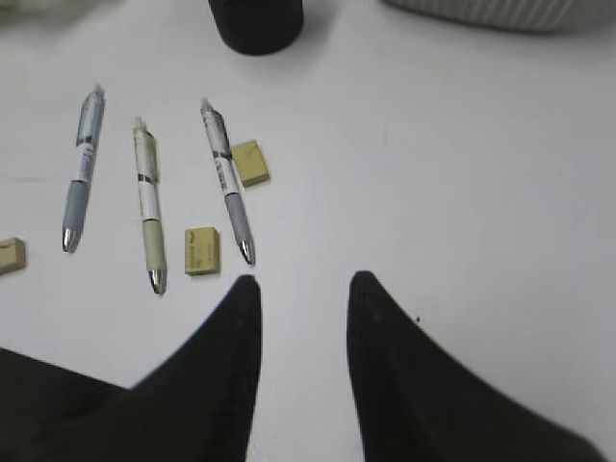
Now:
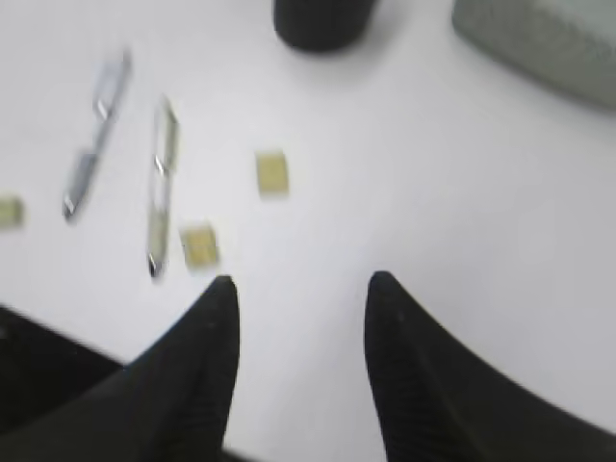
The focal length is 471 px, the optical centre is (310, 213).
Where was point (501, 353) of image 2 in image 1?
[547, 302]
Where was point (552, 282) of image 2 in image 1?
[580, 217]
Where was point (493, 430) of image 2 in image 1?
on the gripper
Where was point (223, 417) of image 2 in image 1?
on the gripper
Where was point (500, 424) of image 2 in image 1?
on the gripper
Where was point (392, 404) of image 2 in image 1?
on the gripper
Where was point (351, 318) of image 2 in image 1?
hidden
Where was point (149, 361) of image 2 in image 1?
on the gripper
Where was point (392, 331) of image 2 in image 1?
on the gripper
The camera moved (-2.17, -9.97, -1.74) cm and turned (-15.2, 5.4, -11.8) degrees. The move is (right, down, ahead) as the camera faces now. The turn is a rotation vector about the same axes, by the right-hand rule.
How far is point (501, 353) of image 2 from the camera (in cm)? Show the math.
In image 1: (547, 302)
Lens distortion: small
Corrected for the turn = (547, 302) rotated by (15.2, -5.4, 11.8) degrees = (480, 215)
Disparity in y = 215 − 353 = -138 px
Pixels from centre = 215 − 213 = 2 px
Depth = (focal length × move down − pixels from centre × move ahead) ÷ disparity = (471 × (-9.97) − 2 × (-1.74)) ÷ (-138) = (-4695.87 − (-3.48)) ÷ (-138) = -4692.39 ÷ (-138) = 34.0 cm
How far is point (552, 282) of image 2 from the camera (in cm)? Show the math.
In image 1: (580, 217)
Lens distortion: small
Corrected for the turn = (580, 217) rotated by (15.2, -5.4, 11.8) degrees = (534, 143)
Disparity in y = 143 − 282 = -139 px
Pixels from centre = 143 − 213 = -70 px
Depth = (focal length × move down − pixels from centre × move ahead) ÷ disparity = (471 × (-9.97) − (-70) × (-1.74)) ÷ (-139) = (-4695.87 − 121.8) ÷ (-139) = -4817.67 ÷ (-139) = 34.7 cm
